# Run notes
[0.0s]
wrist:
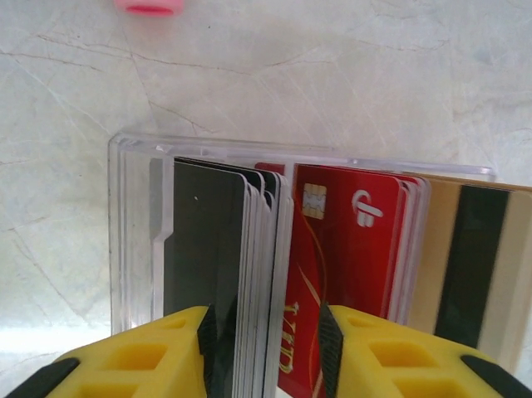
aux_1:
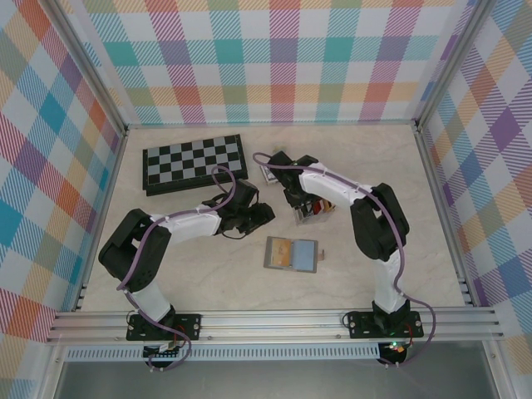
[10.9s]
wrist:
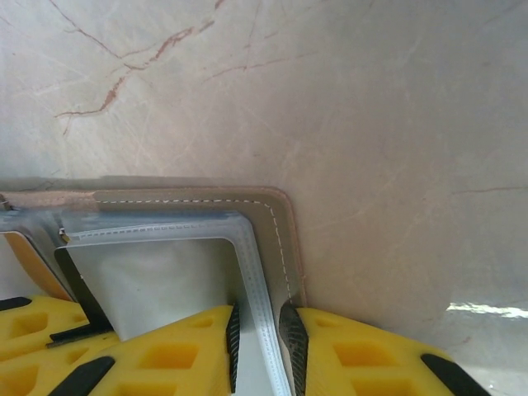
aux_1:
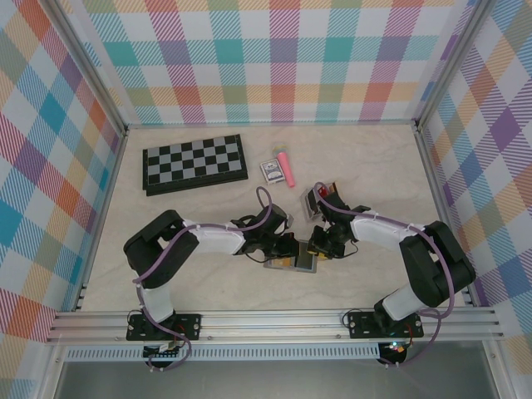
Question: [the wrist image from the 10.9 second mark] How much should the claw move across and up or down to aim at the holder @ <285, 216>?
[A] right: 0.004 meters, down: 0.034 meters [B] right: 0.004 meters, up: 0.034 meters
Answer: B

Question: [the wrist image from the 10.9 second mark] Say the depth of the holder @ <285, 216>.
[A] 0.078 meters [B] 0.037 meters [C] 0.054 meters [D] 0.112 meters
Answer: A

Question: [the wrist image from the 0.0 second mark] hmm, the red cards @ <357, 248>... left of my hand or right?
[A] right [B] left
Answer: A

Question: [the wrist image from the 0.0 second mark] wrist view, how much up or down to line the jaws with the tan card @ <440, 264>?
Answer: up: 0.013 meters

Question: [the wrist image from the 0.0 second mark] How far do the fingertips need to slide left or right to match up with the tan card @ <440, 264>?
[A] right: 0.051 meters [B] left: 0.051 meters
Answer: A

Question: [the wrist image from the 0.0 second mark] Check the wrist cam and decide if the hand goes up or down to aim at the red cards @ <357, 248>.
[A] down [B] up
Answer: B

